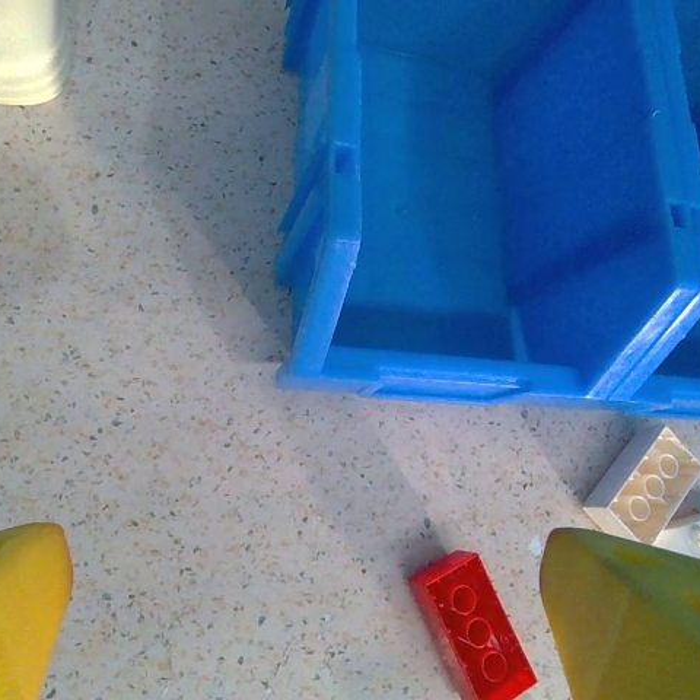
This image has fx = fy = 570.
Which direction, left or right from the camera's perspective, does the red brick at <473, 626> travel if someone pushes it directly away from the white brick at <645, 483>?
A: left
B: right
A
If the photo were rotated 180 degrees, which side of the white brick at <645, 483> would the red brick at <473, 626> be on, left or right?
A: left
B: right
B
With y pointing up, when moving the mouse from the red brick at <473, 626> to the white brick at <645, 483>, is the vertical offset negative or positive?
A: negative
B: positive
B
